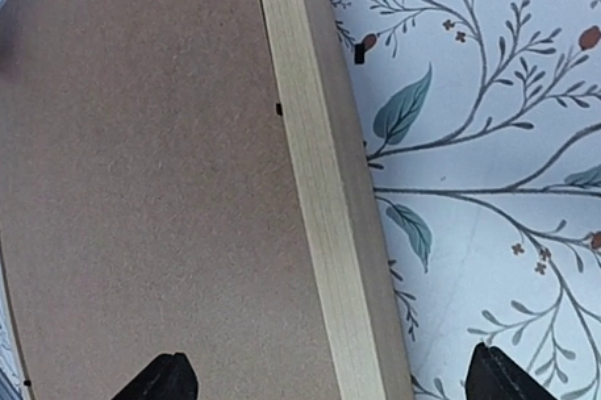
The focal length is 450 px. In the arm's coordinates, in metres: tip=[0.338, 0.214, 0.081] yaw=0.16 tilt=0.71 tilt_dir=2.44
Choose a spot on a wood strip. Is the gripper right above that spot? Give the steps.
Wood strip: at (343, 229)
Where the gripper would land: (425, 300)
Error right in the image ≈ -0.021 m
Error up in the image ≈ 0.030 m
Image right, in the arm's axes = (cos(yaw), sin(yaw)) = (cos(0.16), sin(0.16)) = (0.987, 0.159)
Image up, in the arm's axes = (-sin(yaw), cos(yaw)) = (-0.159, 0.987)
Move = error right · image right + error up · image up = -0.021 · (0.987, 0.159) + 0.030 · (-0.159, 0.987) = (-0.025, 0.026) m
Goal = tip + move = (0.338, 0.214) + (-0.025, 0.026) = (0.313, 0.240) m
Distance to move = √((-0.025)² + 0.026²) = 0.036 m
Lined up (within 0.02 m)? 0.036 ≥ 0.02, so no
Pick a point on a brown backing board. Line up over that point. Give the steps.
Brown backing board: at (151, 238)
Where the gripper would land: (425, 300)
Error right in the image ≈ -0.123 m
Error up in the image ≈ 0.020 m
Image right, in the arm's axes = (cos(yaw), sin(yaw)) = (cos(0.16), sin(0.16)) = (0.987, 0.159)
Image up, in the arm's axes = (-sin(yaw), cos(yaw)) = (-0.159, 0.987)
Move = error right · image right + error up · image up = -0.123 · (0.987, 0.159) + 0.020 · (-0.159, 0.987) = (-0.125, 0.000) m
Goal = tip + move = (0.338, 0.214) + (-0.125, 0.000) = (0.213, 0.214) m
Distance to move = √((-0.125)² + 0.000²) = 0.125 m
Lined up before moving (within 0.02 m)? 0.125 ≥ 0.02, so no
